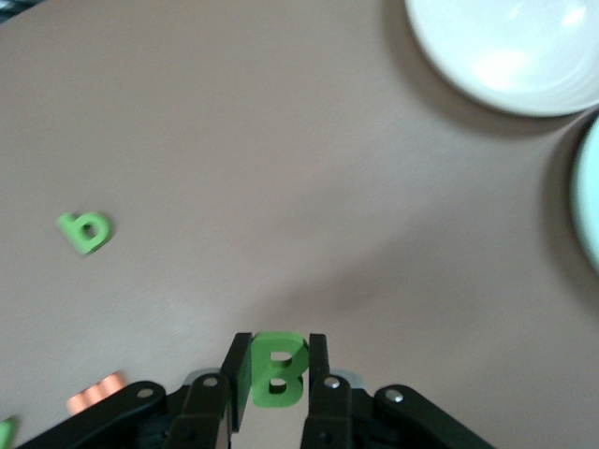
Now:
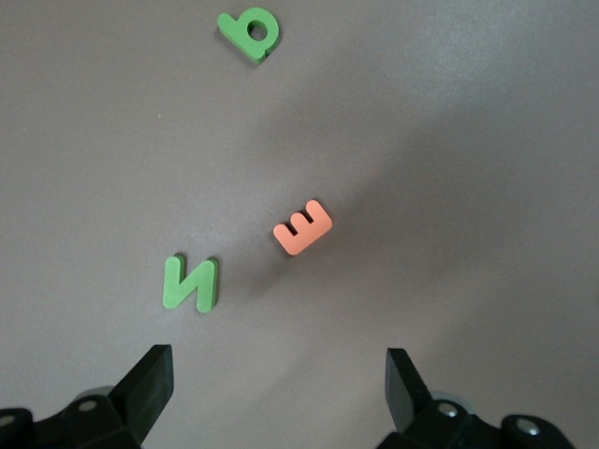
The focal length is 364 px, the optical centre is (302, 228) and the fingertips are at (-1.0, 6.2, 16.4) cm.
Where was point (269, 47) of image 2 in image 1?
[96, 244]
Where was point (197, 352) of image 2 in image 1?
out of view
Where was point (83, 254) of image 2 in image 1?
out of view
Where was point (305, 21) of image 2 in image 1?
[134, 225]
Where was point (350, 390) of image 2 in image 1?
out of view
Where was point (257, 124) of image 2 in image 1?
[75, 305]
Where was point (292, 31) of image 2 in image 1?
[121, 232]
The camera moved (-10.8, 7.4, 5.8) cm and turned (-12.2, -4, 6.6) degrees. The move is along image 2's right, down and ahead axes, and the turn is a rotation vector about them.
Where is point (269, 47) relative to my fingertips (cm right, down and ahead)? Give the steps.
Match in image 1: (96, 244)
Lens distortion: small
Without the rotation = (96, 244) rotated by (12.2, 4, -6.6) degrees = (126, 189)
Parallax in x = 126 − 269 = -143 px
Pixels from centre = 126 − 302 = -176 px
Depth = (focal length × move right − pixels from centre × move ahead) ÷ parallax = (364 × (-10.8) − (-176) × 5.8) ÷ (-143) = (-3931.2 − (-1020.8)) ÷ (-143) = -2910.4 ÷ (-143) = 20.4 cm
Right of the camera = (x − centre x) × depth ÷ focal length = (269 − 302) × 20.4 ÷ 364 = -1.8 cm
Down from the camera = (y − centre y) × depth ÷ focal length = (47 − 228) × 20.4 ÷ 364 = -10.1 cm
From the fingertips = (right, down, depth) − fingertips = (-1.8, -10.1, 20.4) − (-1.0, 6.2, 16.4) = (-0.8, -16.3, 4.0) cm
Between the fingers? no
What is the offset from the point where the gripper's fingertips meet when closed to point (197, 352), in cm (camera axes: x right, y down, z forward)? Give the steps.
Match in image 1: out of view, so can't triangulate
Depth ≈ 22.5 cm
Right of the camera = (x − centre x) × depth ÷ focal length = (197 − 302) × 22.5 ÷ 364 = -6.5 cm
Down from the camera = (y − centre y) × depth ÷ focal length = (352 − 228) × 22.5 ÷ 364 = 7.7 cm
From the fingertips = (right, down, depth) − fingertips = (-6.5, 7.7, 22.5) − (-1.0, 6.2, 16.4) = (-5.5, 1.5, 6.1) cm
Between the fingers? no
